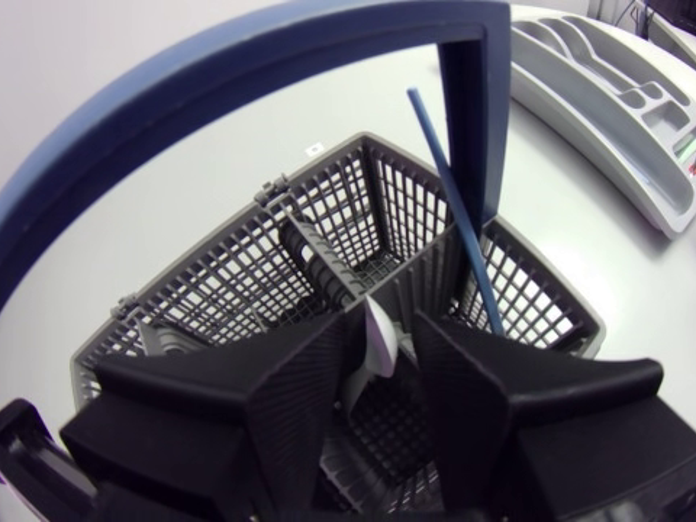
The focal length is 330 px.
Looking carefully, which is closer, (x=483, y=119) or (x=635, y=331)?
(x=483, y=119)

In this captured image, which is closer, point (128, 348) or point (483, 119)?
point (483, 119)

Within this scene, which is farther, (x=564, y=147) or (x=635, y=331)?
(x=564, y=147)

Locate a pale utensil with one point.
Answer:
(380, 348)

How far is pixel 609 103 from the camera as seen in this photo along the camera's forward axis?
24.5cm

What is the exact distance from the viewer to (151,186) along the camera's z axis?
0.385 m

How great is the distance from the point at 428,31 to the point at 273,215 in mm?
128

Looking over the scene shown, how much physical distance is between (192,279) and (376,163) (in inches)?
4.51

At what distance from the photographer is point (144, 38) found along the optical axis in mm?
341

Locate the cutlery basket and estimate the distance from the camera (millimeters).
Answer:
[232,283], 182 millimeters

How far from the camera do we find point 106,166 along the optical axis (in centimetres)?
3.2

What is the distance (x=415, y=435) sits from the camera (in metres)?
0.186

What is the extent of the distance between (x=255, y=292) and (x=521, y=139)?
0.293 m

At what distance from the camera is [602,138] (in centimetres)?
21.8

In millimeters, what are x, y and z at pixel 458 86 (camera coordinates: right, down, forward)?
(28, -44, 72)

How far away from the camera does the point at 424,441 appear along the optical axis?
0.182 meters

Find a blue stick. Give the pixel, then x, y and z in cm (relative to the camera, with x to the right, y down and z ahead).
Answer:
[454, 203], at (4.0, -2.1, 11.7)

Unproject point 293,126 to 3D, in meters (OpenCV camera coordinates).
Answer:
(-0.069, -0.161, 0.373)

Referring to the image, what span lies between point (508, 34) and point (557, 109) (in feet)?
0.912

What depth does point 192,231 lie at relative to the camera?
32.4 centimetres
